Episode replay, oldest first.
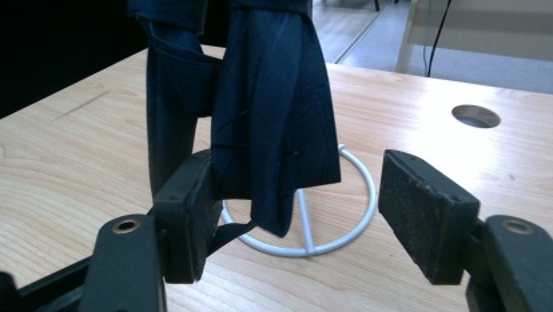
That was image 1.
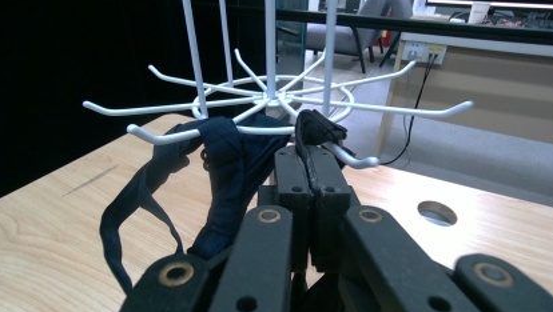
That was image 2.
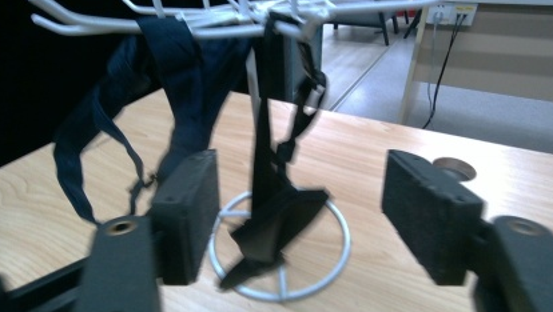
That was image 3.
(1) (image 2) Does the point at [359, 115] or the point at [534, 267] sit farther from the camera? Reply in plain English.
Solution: From the camera's viewpoint, the farther of the point at [359, 115] and the point at [534, 267] is the point at [359, 115].
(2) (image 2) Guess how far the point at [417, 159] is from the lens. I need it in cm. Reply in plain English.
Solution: Relative to the camera, the point at [417, 159] sits at a depth of 169.1 centimetres.
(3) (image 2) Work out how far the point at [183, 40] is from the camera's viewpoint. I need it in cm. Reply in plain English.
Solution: The distance from the camera to the point at [183, 40] is 130.8 centimetres.
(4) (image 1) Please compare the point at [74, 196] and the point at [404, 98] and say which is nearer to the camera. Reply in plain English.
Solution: Looking at the point at [74, 196] and the point at [404, 98], what sits nearer the lens is the point at [74, 196].
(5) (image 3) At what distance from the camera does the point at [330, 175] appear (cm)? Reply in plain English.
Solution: Relative to the camera, the point at [330, 175] sits at a depth of 35.7 centimetres.
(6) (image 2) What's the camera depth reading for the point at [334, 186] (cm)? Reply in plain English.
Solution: The point at [334, 186] is at a depth of 8.3 centimetres.
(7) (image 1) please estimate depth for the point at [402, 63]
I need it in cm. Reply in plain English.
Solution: The z-distance from the camera to the point at [402, 63] is 141.9 centimetres.
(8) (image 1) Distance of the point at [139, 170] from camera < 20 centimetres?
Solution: No.
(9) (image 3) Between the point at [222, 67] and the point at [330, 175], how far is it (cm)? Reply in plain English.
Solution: distance from the point at [330, 175] to the point at [222, 67] is roughly 24.7 centimetres
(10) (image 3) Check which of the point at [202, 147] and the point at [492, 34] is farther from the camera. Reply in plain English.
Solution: Given the point at [202, 147] and the point at [492, 34], the farther one from the lens is the point at [492, 34].
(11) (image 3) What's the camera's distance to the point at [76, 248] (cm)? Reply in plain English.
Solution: The distance from the camera to the point at [76, 248] is 28.6 centimetres.
